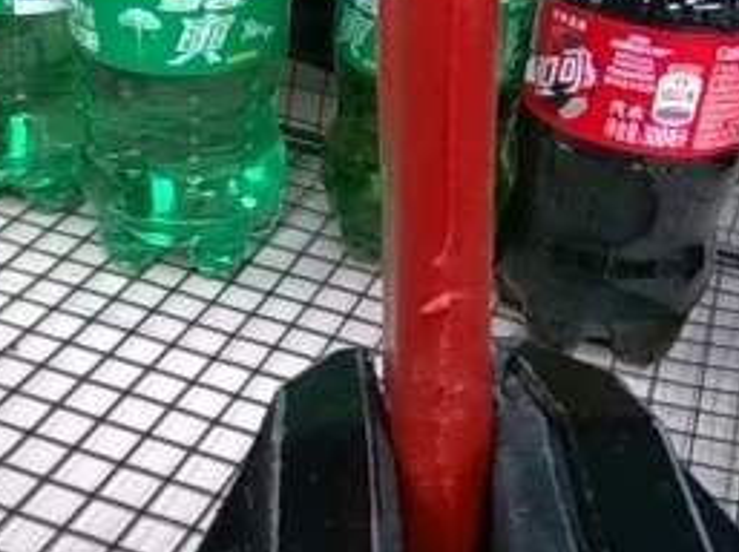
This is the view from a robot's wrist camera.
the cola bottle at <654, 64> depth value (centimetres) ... 29.7
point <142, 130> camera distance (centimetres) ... 33.3
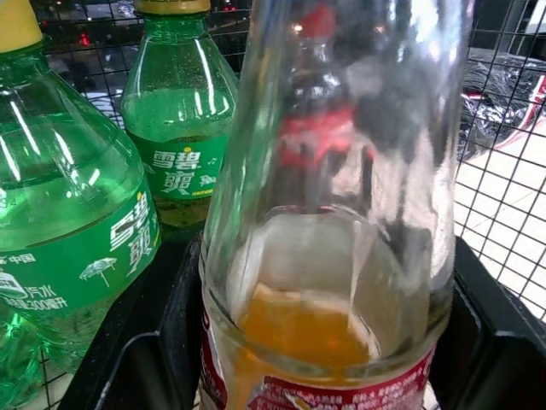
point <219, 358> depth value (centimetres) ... 6.4
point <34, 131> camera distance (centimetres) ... 10.4
